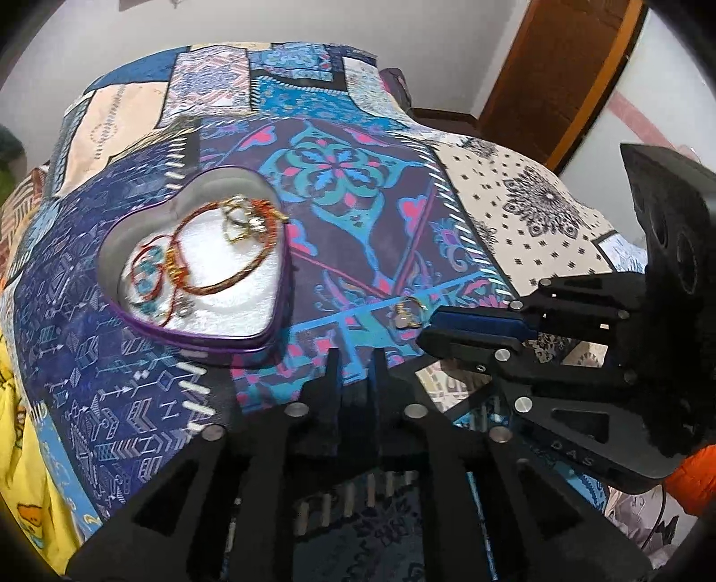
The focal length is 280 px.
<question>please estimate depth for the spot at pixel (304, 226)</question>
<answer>I'd say 0.162 metres.</answer>
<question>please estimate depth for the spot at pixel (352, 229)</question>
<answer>I'd say 0.169 metres.</answer>
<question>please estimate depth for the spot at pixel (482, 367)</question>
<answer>I'd say 0.115 metres.</answer>
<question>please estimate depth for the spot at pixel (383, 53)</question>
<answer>I'd say 1.106 metres.</answer>
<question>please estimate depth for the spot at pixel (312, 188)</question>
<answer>I'd say 0.169 metres.</answer>
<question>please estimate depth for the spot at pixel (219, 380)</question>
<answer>I'd say 0.106 metres.</answer>
